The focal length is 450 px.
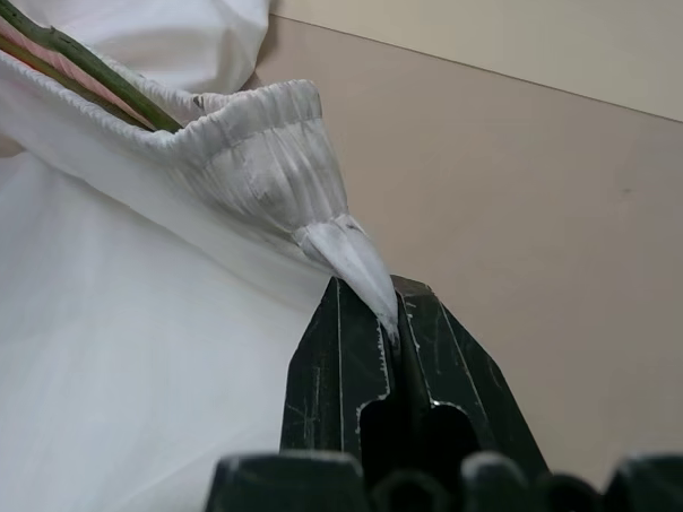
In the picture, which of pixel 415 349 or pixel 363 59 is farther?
pixel 363 59

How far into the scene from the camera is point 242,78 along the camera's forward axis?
0.28 metres

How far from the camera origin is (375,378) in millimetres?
61

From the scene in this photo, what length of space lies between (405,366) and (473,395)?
10mm

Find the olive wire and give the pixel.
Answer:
(88, 66)

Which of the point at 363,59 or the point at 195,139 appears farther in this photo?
the point at 363,59

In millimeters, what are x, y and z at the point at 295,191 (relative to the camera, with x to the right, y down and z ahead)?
(-8, -12, 80)

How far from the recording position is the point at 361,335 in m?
0.07

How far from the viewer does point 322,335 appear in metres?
0.07

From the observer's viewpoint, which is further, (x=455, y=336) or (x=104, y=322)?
(x=104, y=322)

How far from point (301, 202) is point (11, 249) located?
19.2 cm

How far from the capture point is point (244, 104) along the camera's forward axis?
78 millimetres

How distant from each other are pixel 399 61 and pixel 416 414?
1.036 ft

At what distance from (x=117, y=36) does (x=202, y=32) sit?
0.155ft

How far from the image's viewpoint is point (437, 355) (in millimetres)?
64

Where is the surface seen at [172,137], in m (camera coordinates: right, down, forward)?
(-0.031, -0.022, 0.083)

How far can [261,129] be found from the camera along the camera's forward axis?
0.261ft

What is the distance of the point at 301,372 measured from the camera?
0.209 feet
